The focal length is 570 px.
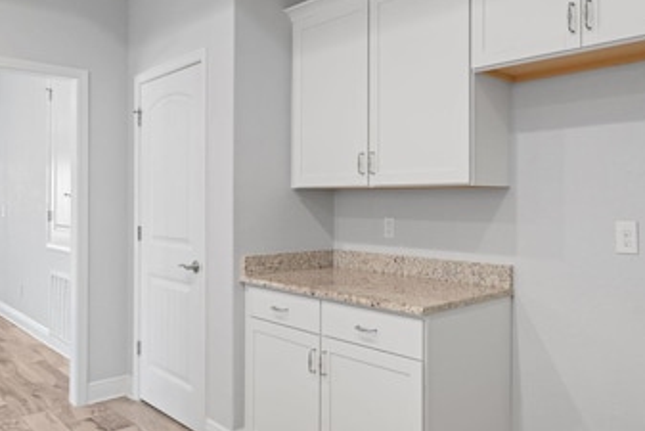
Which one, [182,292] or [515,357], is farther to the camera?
[182,292]

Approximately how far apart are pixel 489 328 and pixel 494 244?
384mm

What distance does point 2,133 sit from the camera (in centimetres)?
657

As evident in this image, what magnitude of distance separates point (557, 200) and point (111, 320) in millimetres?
2897

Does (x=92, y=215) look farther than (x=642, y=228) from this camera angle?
Yes

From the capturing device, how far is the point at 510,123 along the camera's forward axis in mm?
2396

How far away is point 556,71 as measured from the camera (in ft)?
7.28

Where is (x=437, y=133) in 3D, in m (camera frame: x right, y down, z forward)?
(0.49, -0.35, 2.36)

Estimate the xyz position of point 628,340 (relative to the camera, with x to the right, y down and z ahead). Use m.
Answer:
(1.15, 0.46, 2.05)

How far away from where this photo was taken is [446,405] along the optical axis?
7.00ft

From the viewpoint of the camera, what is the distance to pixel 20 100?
19.6 ft

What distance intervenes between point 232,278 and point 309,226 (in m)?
0.54

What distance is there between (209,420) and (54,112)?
328 cm

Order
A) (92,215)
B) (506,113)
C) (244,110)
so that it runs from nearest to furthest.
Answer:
(506,113)
(244,110)
(92,215)

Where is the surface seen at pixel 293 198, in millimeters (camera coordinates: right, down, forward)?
(-145, -97, 3129)

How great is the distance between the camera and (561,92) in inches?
87.9

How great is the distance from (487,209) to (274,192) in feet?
3.73

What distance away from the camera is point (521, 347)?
238 centimetres

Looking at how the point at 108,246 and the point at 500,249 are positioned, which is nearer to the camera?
the point at 500,249

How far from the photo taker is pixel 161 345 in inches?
139

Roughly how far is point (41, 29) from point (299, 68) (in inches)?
65.0

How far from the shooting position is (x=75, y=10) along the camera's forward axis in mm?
3626

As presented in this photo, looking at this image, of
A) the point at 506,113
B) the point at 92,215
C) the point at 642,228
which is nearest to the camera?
the point at 642,228
